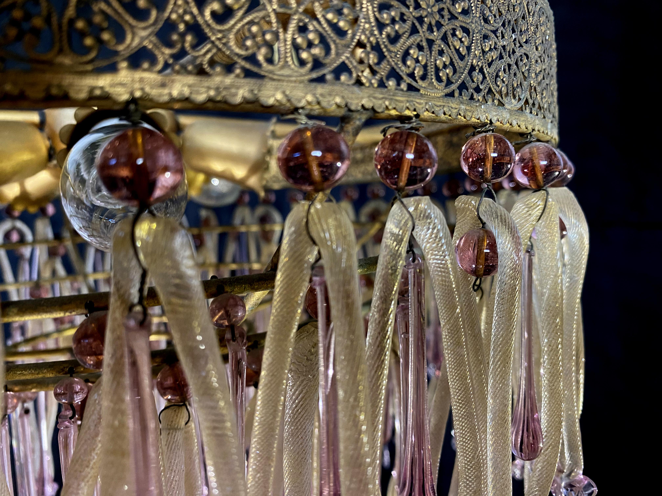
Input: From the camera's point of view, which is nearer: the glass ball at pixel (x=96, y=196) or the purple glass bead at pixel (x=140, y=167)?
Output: The purple glass bead is the nearer one.
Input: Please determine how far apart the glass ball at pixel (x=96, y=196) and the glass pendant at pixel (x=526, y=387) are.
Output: About 15.1 cm, straight-line.
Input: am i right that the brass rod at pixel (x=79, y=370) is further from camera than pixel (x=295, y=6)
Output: Yes.
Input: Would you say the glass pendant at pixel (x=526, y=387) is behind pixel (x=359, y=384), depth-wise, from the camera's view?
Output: Yes.
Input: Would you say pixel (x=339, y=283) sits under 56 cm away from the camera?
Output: Yes.
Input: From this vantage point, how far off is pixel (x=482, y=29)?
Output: Approximately 27.1 cm.
